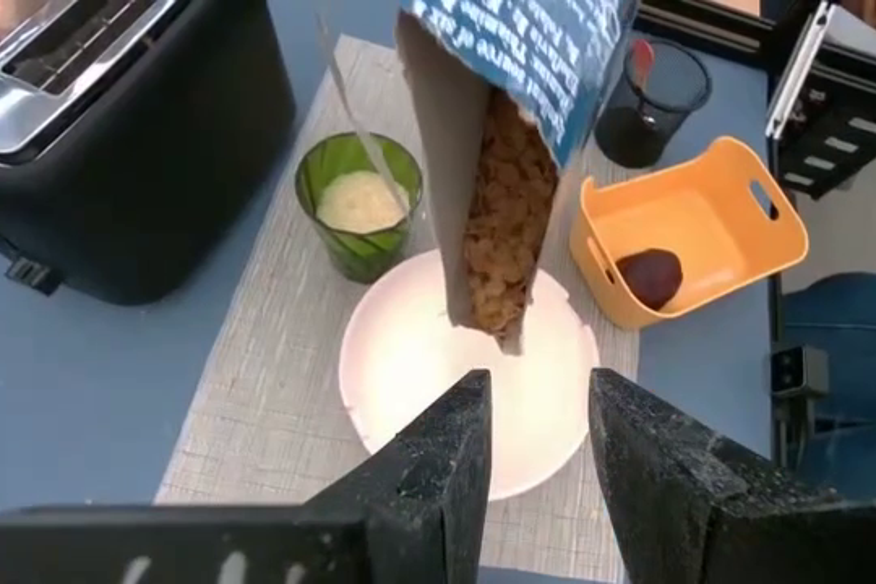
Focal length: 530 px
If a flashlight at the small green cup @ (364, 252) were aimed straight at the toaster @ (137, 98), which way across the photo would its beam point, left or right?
left
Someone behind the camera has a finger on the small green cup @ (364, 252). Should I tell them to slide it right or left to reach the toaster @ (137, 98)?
left
